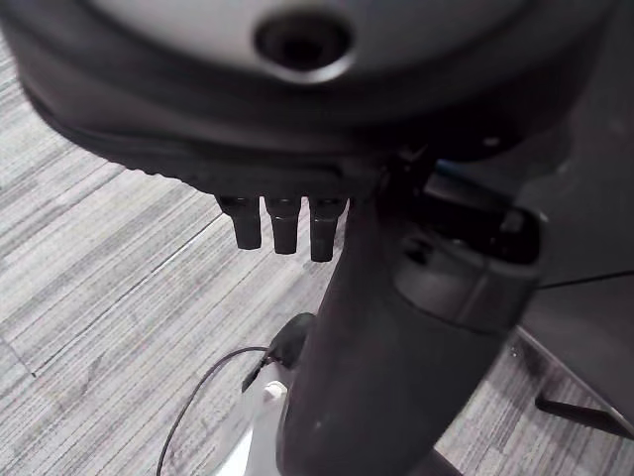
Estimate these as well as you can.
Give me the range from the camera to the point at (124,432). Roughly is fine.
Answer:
I'd estimate 53 centimetres.
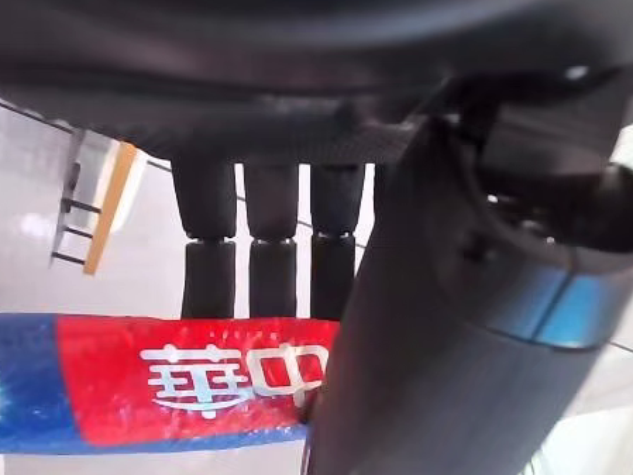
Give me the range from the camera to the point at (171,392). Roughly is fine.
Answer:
I'd estimate 9 centimetres.
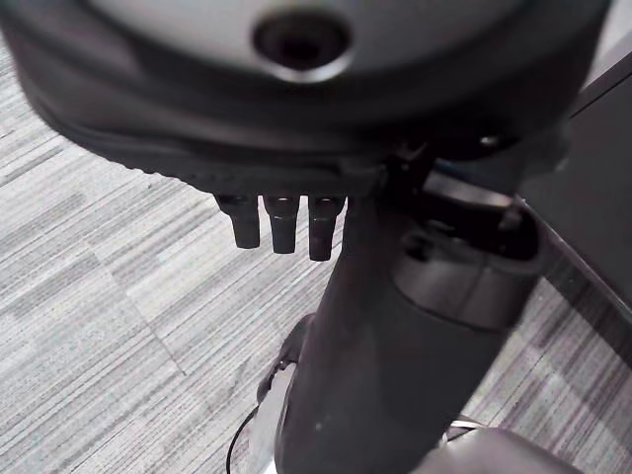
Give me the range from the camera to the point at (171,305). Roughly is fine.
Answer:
I'd estimate 60 centimetres.
